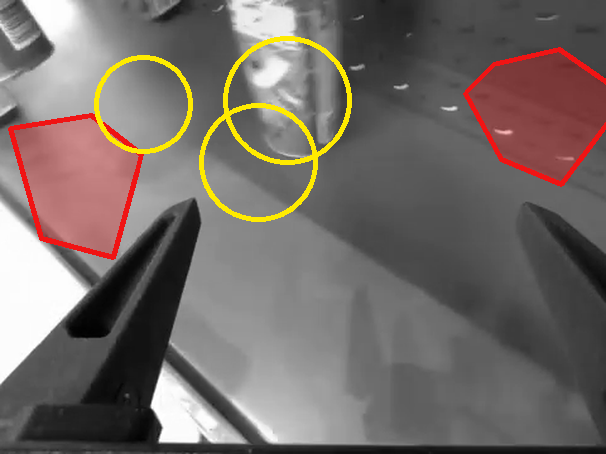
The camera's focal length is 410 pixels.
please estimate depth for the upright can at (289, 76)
Roughly 11.6 in
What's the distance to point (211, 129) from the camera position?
Roughly 16.2 in
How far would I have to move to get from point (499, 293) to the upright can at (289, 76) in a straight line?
Roughly 8.7 in
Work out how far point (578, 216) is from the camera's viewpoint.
Roughly 12.4 in
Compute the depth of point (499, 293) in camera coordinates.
Roughly 11.6 in
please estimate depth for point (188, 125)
Roughly 16.5 in
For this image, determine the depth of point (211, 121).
Roughly 16.5 in
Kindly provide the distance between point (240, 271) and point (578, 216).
Roughly 10.8 in
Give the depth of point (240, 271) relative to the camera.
Roughly 13.0 in
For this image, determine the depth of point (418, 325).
Roughly 11.4 in
